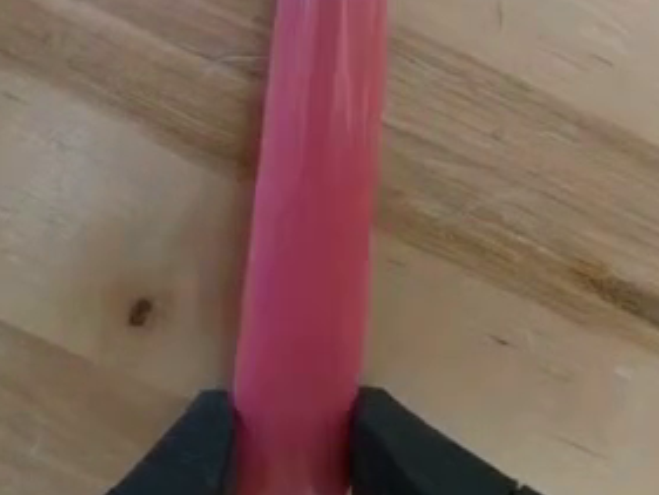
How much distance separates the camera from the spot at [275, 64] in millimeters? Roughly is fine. 96
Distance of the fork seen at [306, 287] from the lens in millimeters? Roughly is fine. 97
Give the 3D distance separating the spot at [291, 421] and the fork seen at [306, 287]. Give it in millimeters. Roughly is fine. 18
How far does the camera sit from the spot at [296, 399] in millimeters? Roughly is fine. 98
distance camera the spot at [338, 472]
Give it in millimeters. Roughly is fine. 103
